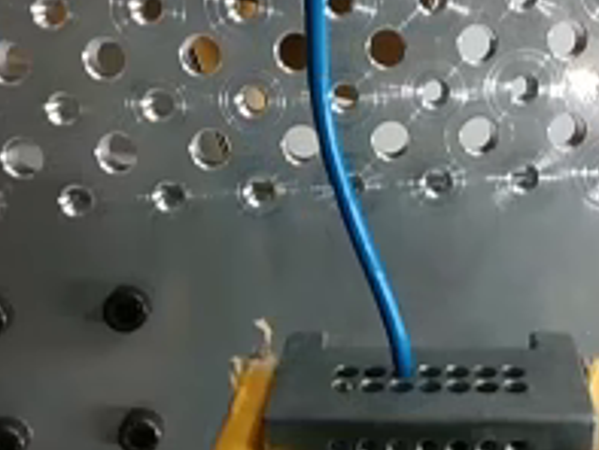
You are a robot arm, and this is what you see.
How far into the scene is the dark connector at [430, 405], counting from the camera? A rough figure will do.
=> 11 cm
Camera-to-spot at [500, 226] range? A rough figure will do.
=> 21 cm
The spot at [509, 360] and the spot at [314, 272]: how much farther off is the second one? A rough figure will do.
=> 9 cm
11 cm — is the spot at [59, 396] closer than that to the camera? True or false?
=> False
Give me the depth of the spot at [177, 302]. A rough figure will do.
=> 21 cm
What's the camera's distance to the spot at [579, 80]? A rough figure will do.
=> 20 cm
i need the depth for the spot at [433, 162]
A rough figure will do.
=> 21 cm
